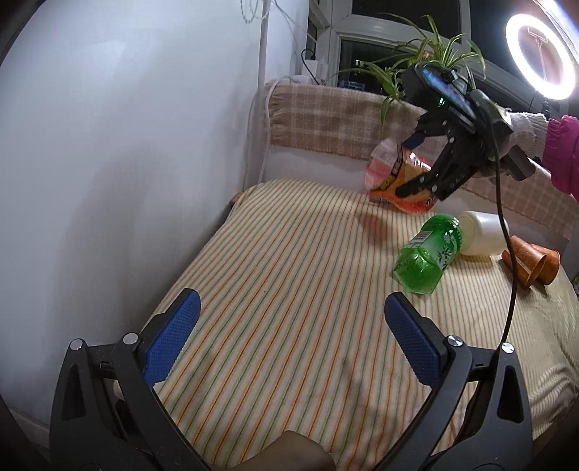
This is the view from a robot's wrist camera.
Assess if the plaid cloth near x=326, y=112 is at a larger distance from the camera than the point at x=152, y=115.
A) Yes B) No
A) Yes
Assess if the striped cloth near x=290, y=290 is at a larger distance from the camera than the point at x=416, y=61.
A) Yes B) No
B) No
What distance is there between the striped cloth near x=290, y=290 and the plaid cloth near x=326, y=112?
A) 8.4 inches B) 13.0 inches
B) 13.0 inches
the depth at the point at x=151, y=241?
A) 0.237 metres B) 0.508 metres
A) 0.237 metres
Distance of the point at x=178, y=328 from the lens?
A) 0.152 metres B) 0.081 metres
B) 0.081 metres
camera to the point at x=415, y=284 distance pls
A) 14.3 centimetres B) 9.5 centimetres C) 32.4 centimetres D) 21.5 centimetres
D) 21.5 centimetres
